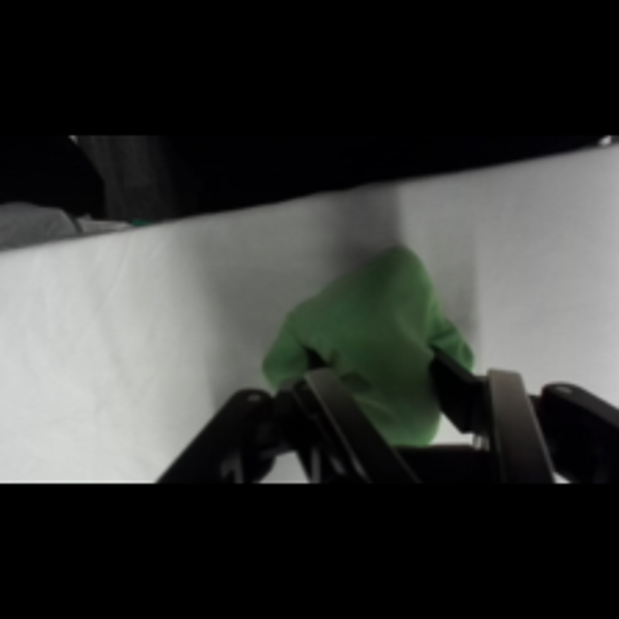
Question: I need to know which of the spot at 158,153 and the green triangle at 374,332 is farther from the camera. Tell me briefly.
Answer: the spot at 158,153

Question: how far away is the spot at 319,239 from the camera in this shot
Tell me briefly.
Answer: The depth is 7 in.

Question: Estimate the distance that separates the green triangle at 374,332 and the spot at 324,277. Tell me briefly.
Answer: roughly 2 in

